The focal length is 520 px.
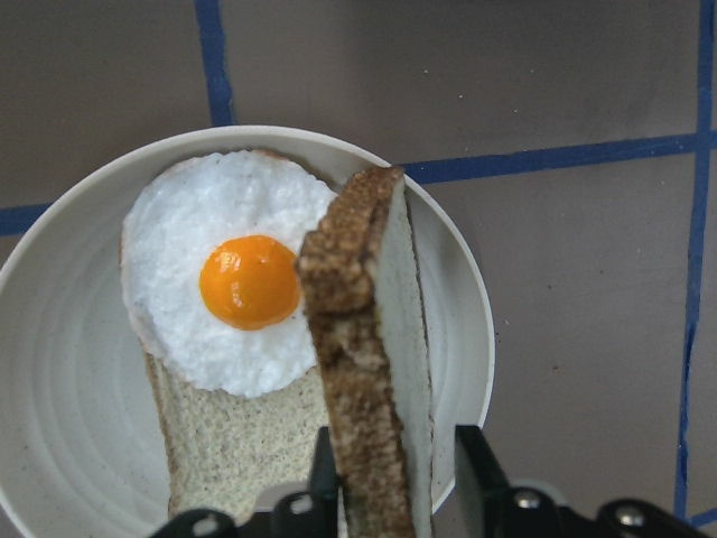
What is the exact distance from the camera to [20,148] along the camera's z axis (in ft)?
0.612

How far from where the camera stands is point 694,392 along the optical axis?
0.308m

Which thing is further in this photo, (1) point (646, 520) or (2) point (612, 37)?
(2) point (612, 37)

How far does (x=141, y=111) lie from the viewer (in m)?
0.196

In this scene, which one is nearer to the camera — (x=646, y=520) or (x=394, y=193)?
(x=646, y=520)

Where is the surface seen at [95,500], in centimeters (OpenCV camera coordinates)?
(-10.7, 9.4, 20.5)

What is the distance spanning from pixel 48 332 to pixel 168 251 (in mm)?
56

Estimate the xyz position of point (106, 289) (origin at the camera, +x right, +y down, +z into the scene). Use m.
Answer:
(-0.097, 0.009, 0.195)

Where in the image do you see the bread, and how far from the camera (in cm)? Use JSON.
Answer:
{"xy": [362, 369], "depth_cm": 11.1}

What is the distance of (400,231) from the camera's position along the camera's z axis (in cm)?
16.1

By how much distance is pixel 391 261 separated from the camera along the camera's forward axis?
134 mm

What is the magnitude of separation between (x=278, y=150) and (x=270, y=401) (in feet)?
0.329

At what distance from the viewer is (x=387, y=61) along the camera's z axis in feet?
0.718

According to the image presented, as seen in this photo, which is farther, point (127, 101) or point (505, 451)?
point (505, 451)

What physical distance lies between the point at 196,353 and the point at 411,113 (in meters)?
0.133

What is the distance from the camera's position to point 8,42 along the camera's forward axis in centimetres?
17.9

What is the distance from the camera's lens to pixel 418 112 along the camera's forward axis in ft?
0.745

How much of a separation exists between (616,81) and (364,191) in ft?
0.562
